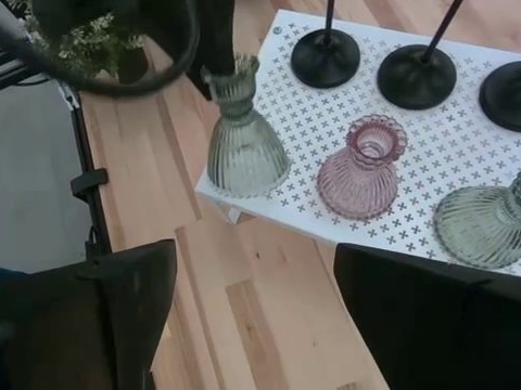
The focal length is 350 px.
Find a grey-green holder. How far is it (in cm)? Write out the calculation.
Position in the image: (244, 139)
Edges: (219, 74), (256, 195)
Size in the image = √((256 - 219)² + (195 - 74)²) = 127 px
Physical size ≈ 9.2 cm
Distance from the camera = focal length × physical size / size in the image = 350 × 9.2 / 127 = 25.4 cm
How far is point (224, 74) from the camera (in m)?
0.23
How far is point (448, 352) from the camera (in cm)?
6.6
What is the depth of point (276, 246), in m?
0.47
